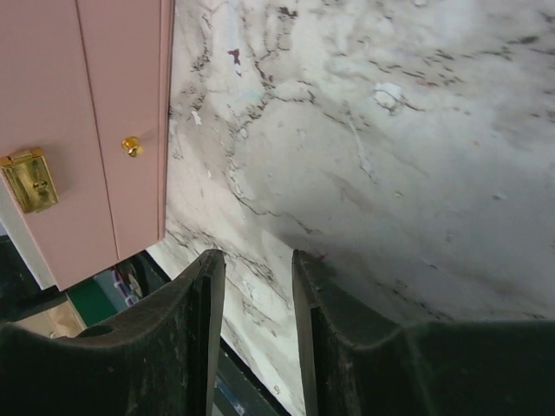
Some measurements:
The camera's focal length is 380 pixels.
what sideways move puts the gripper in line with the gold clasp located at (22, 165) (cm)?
Left 9.5 cm
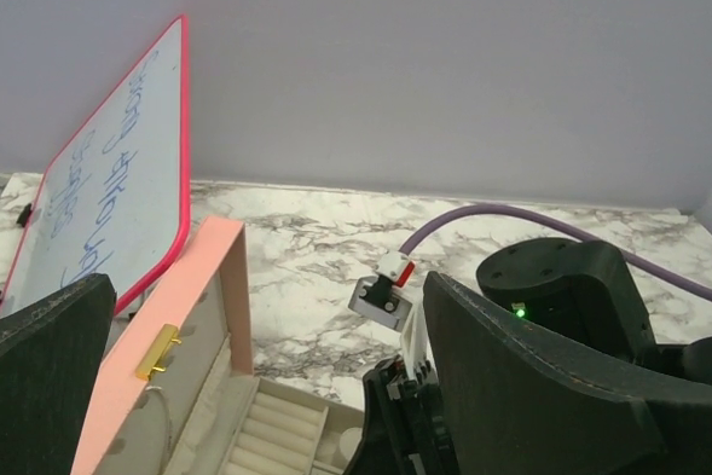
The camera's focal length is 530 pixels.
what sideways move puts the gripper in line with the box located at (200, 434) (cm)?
Left 5.8 cm
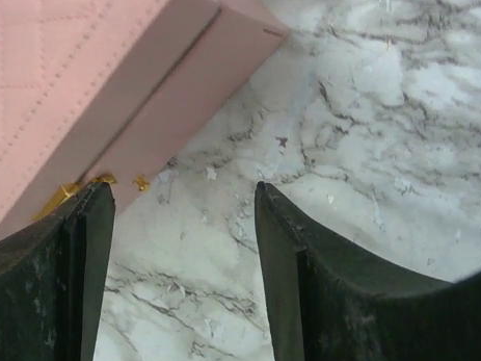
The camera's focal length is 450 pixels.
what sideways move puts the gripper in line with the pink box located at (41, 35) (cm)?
Left 5.2 cm
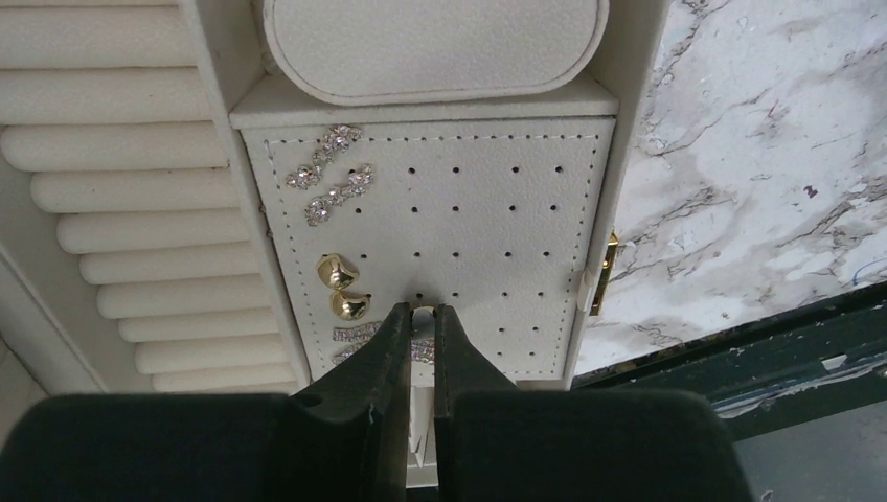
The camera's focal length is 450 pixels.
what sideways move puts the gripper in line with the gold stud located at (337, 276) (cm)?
Left 2.7 cm
